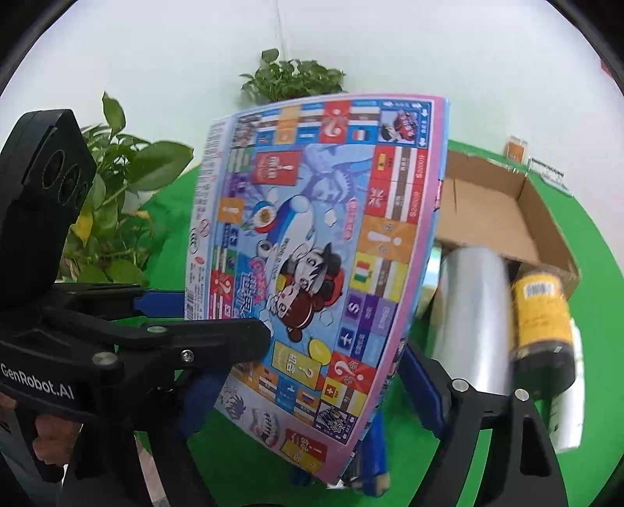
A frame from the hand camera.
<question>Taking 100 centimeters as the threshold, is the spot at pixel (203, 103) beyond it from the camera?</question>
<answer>no</answer>
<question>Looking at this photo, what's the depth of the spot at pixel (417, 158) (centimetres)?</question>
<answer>6.8</answer>
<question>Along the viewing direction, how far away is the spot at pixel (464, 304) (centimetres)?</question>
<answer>18.6</answer>
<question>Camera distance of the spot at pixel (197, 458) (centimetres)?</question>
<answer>17.1</answer>
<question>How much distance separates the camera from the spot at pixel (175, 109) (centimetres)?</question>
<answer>58.1</answer>
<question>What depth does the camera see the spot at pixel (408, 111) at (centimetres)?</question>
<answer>6.8</answer>
